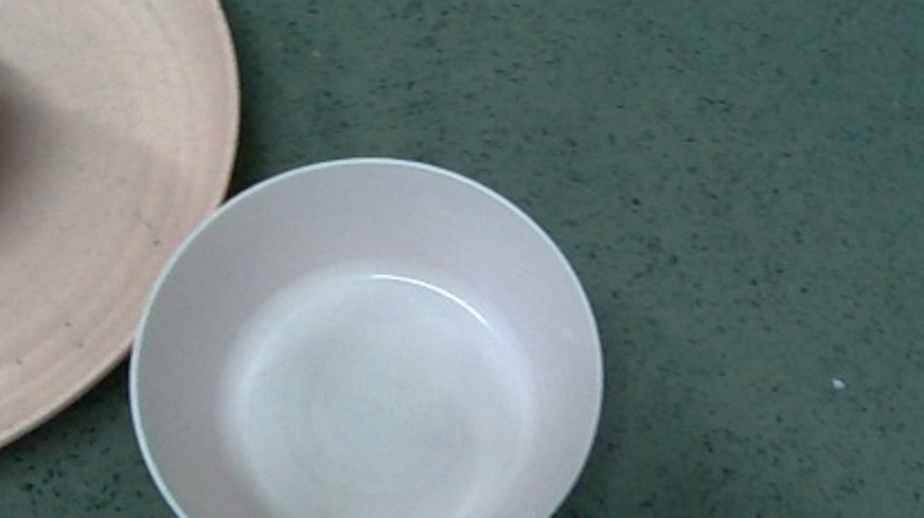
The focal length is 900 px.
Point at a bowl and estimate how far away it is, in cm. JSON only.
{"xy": [368, 359], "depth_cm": 26.8}
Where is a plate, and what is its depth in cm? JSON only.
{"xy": [77, 19], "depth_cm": 28.5}
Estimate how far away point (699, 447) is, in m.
0.28
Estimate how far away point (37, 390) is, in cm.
24.7
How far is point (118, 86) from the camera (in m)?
0.28
